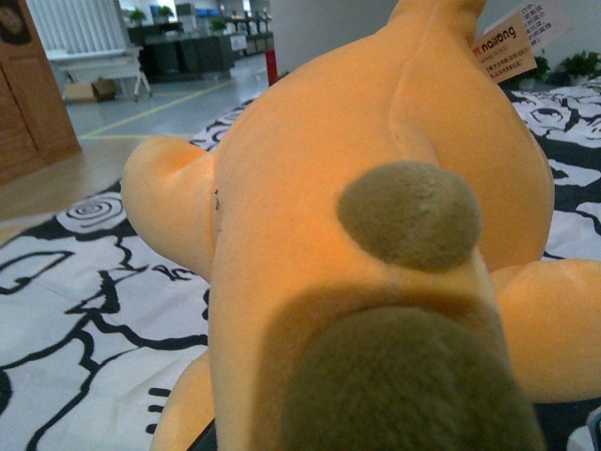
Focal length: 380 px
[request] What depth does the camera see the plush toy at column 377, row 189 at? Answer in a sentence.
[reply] Relative to the camera, the plush toy at column 377, row 189 sits at a depth of 2.9 inches.
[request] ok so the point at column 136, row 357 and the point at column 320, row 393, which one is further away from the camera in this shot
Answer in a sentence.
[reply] Comparing how far the point at column 136, row 357 and the point at column 320, row 393 are from the camera, the farther is the point at column 136, row 357.
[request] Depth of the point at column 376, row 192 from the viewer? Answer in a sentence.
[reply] From the lens, the point at column 376, row 192 is about 2.9 inches away.
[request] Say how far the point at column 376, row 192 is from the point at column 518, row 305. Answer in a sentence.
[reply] The distance separating the point at column 376, row 192 and the point at column 518, row 305 is roughly 2.3 inches.
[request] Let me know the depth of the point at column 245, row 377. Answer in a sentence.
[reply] The depth of the point at column 245, row 377 is 2.9 inches.
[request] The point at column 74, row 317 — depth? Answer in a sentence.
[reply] Relative to the camera, the point at column 74, row 317 sits at a depth of 15.1 inches.
